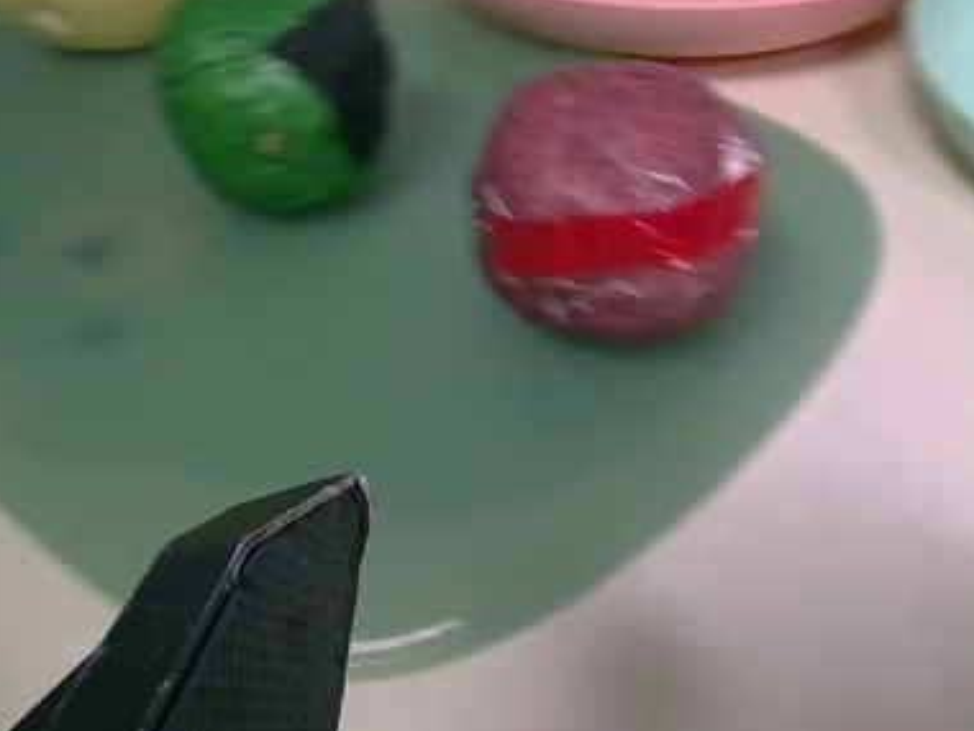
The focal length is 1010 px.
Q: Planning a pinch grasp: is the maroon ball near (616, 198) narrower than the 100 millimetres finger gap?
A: Yep
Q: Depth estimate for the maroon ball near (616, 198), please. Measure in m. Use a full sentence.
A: The range from the camera to the maroon ball near (616, 198) is 0.191 metres.
